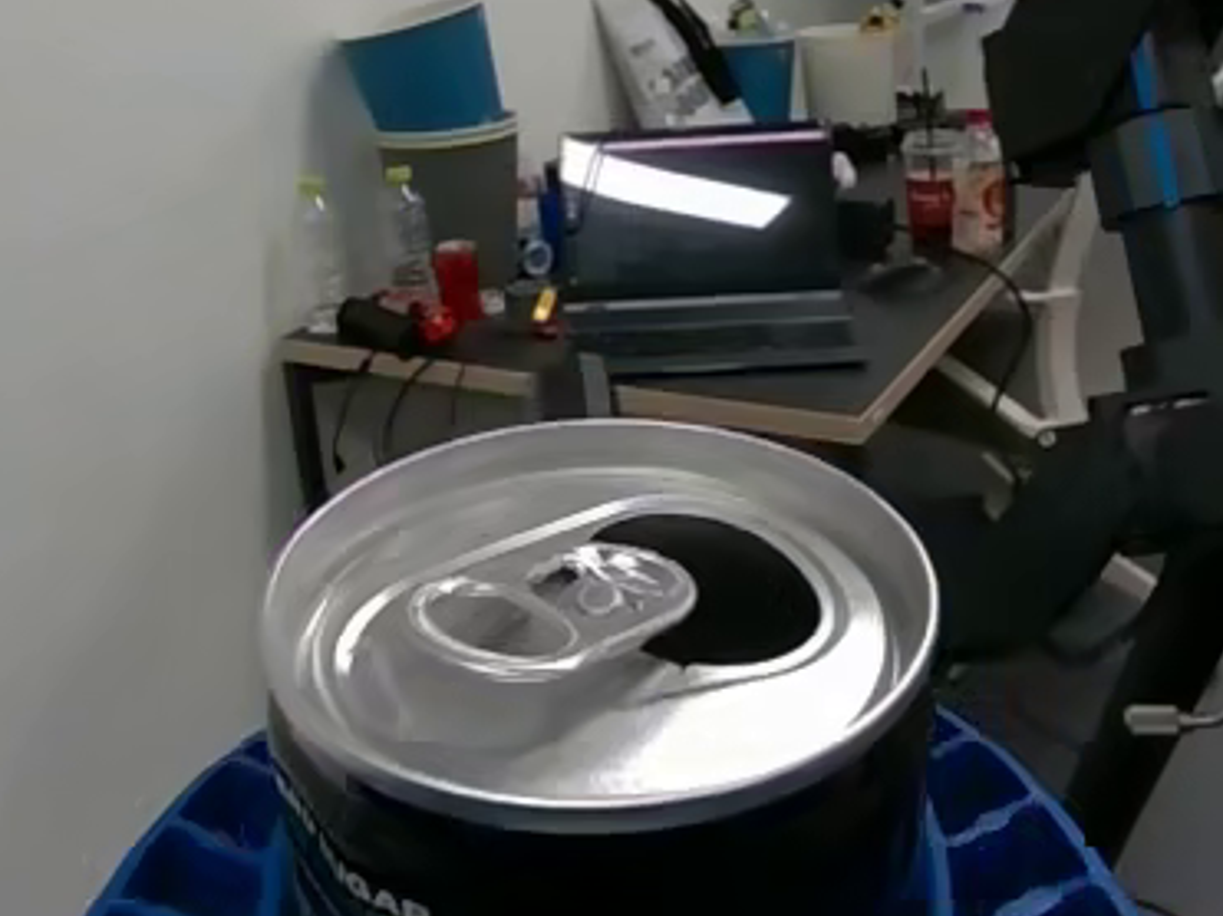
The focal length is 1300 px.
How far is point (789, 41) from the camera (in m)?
2.58
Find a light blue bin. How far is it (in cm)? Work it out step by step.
Pixel: (426, 67)
Edges: (357, 83), (493, 57)
Size in the image = √((493 - 357)² + (83 - 57)²) = 138 px
Actual size ≈ 18.6 cm
Depth = focal length × actual size / size in the image = 1300 × 18.6 / 138 = 175.2 cm
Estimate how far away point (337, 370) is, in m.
1.73
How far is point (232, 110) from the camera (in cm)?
159.1
